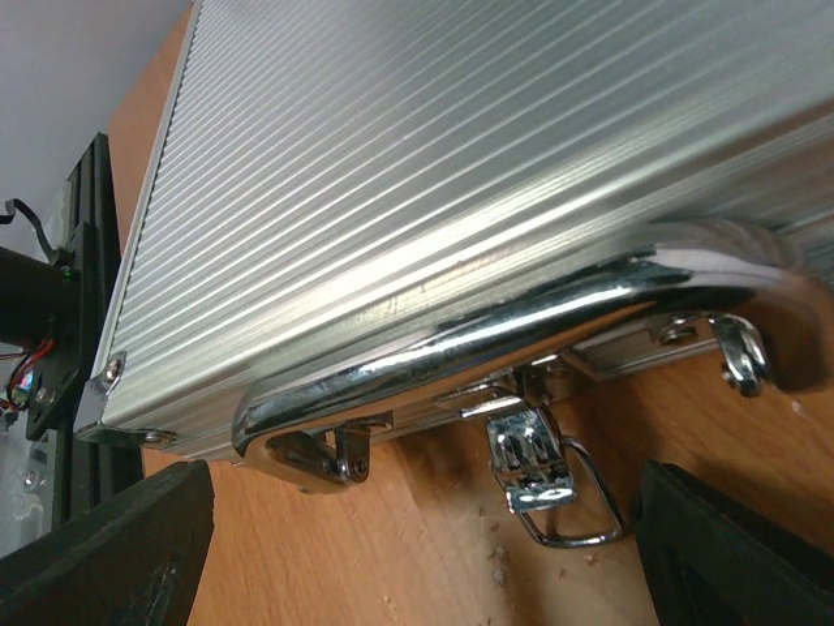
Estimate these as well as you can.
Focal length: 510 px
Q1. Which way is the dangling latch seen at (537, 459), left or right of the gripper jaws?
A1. right

